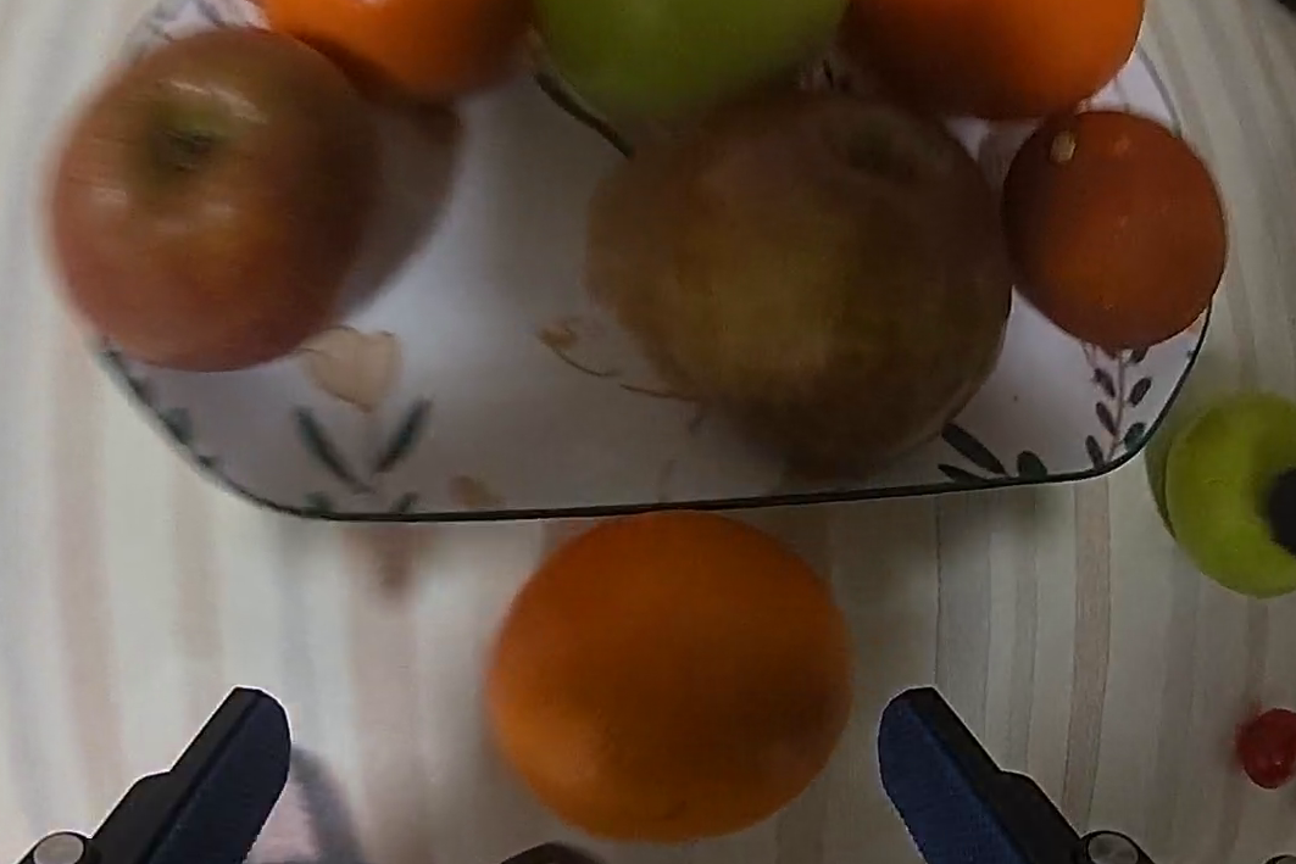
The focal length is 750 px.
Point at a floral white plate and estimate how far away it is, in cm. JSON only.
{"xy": [404, 430], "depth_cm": 14.8}
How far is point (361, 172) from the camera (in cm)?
11.4
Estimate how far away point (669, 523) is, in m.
0.121
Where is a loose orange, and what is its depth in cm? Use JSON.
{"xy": [671, 674], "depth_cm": 10.7}
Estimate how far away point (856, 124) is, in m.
0.104
